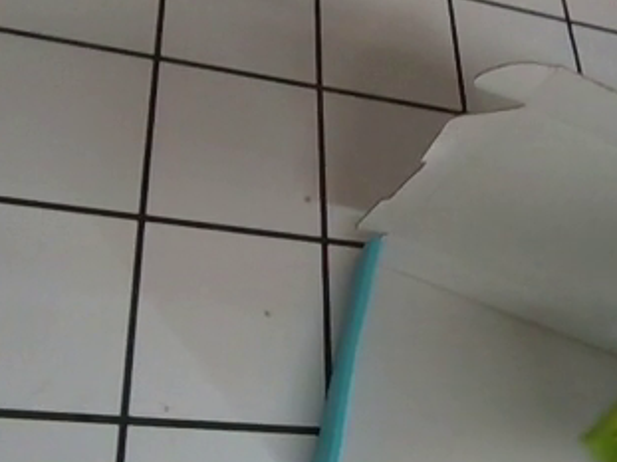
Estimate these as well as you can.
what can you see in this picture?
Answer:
a white surface with a grid of black lines, with a torn-edged, pale cardboard-like object with a blue-green edge resting on it and a bit of something yellow-green in the corner.
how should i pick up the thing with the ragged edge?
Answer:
gently, away from the torn part
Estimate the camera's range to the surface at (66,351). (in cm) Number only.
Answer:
36.5
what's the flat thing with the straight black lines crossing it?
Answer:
it's a white surface with a grid pattern, like tiles.
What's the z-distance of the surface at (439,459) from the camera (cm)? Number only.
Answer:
40.8
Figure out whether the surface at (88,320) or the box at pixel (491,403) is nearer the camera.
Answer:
surface at (88,320)
